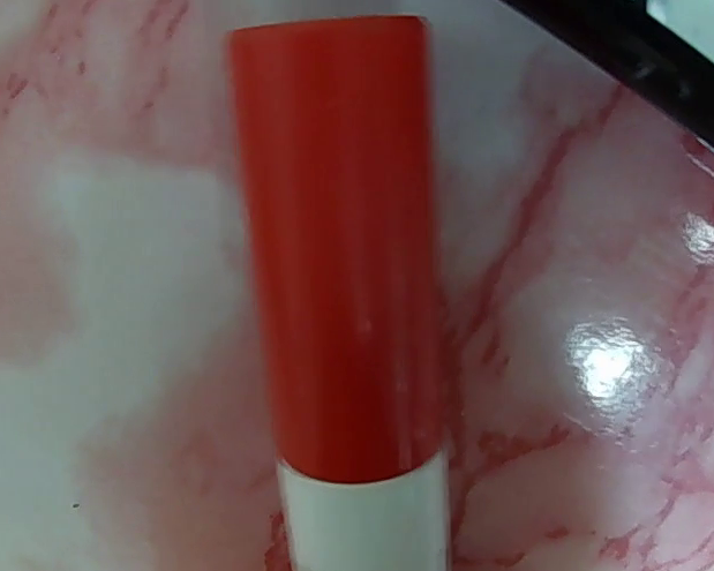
Q1. How far back from the lens is the spot at pixel 273,333 in inches?
A1. 2.5 in

Q2. Is the spot at pixel 566,536 at less than 8 in from the camera? Answer yes or no.
A2. yes

Q3. If I'm looking through this camera, how far away is the spot at pixel 340,466 in inches?
A3. 2.5 in

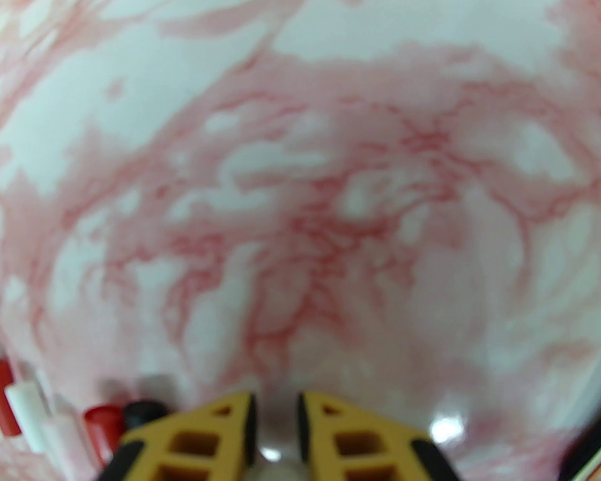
Q4. How far back from the lens is the spot at pixel 303,347 in inches?
A4. 3.7 in

Q5. Is the spot at pixel 169,86 at less than 3 in from the camera? Answer yes or no.
A5. no

Q6. If I'm looking through this camera, how far away is the spot at pixel 258,229 in inches?
A6. 3.8 in

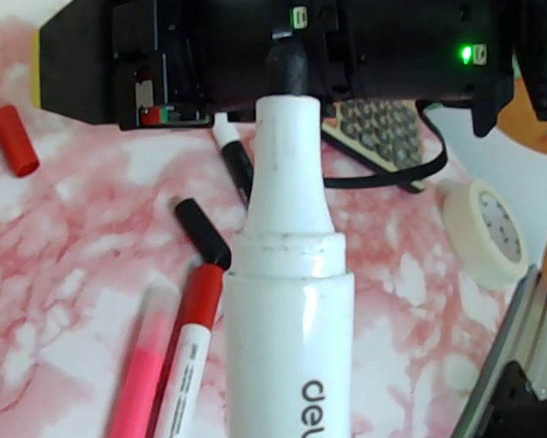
Q7. How far back from the lens is the spot at pixel 200,333 in inches?
A7. 10.0 in

Q8. Is the spot at pixel 461,43 at less than 4 in from the camera? Answer yes or no.
A8. no

Q9. If I'm looking through this camera, how far away is the spot at pixel 390,416 in inches?
A9. 13.1 in

